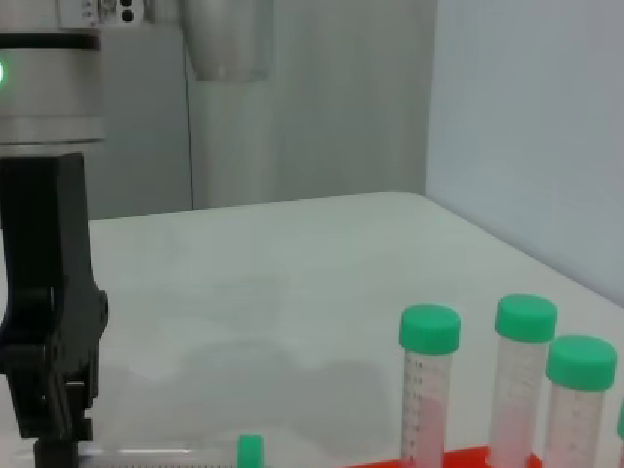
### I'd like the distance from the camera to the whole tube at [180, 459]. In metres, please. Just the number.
0.436

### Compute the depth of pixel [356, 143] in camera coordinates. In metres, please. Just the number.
1.110

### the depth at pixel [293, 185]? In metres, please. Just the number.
1.324

